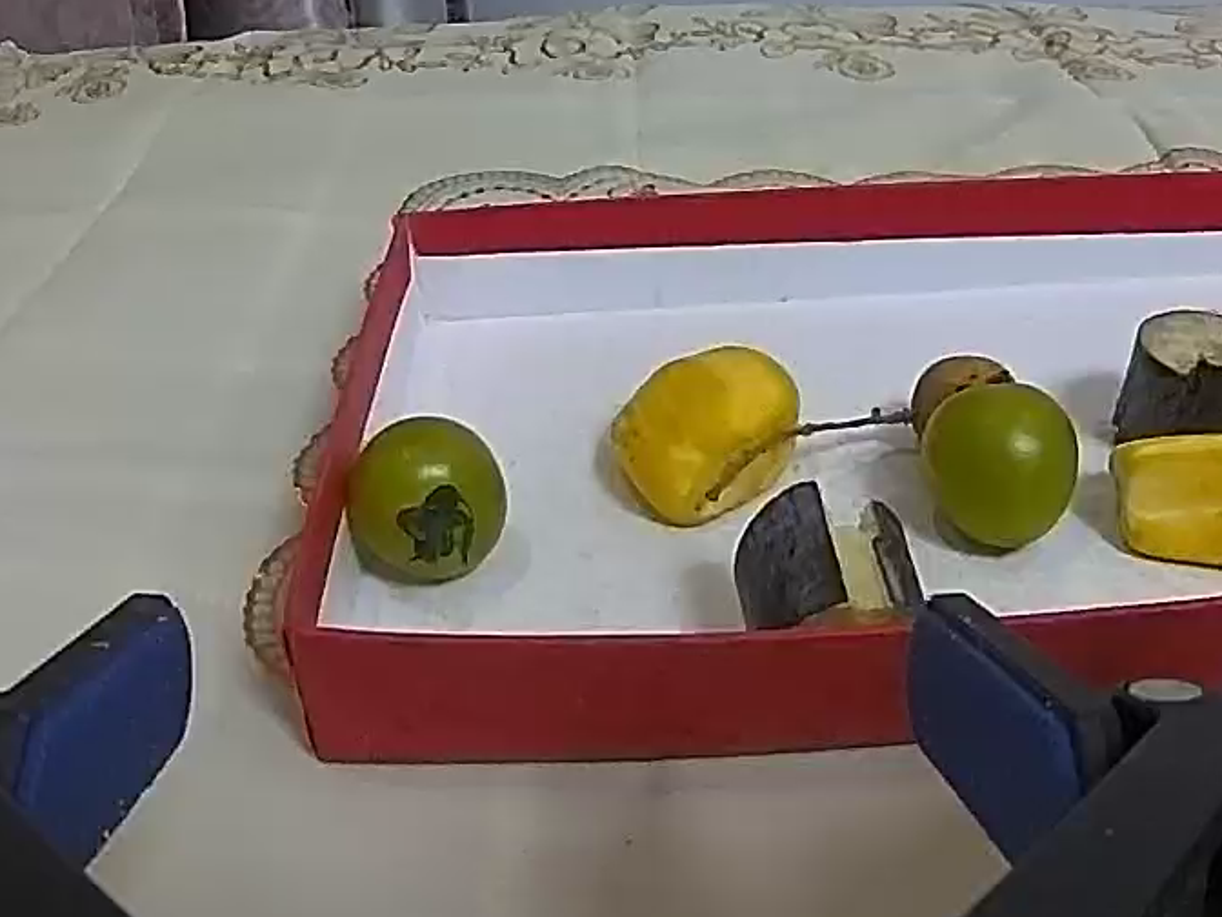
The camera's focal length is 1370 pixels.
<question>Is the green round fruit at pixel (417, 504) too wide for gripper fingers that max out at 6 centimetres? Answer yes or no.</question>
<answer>no</answer>
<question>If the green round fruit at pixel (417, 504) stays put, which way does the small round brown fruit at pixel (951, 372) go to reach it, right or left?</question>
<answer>left</answer>
